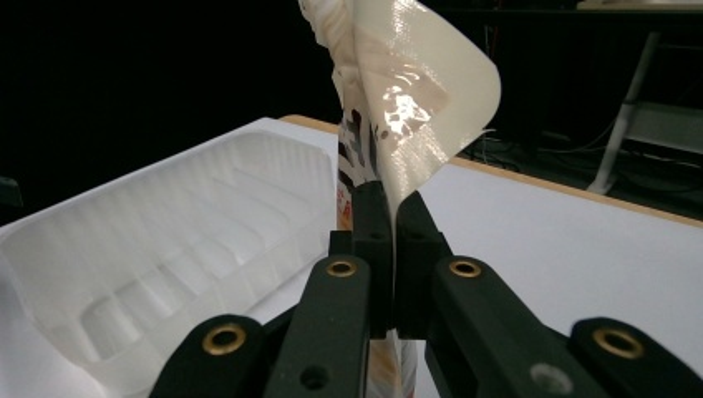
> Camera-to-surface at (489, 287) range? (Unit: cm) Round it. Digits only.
7
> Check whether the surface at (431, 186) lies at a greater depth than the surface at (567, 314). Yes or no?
Yes
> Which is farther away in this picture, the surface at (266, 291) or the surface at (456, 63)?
surface at (266, 291)
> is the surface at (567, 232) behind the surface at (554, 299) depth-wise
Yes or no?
Yes
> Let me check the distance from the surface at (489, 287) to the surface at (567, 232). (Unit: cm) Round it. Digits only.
33
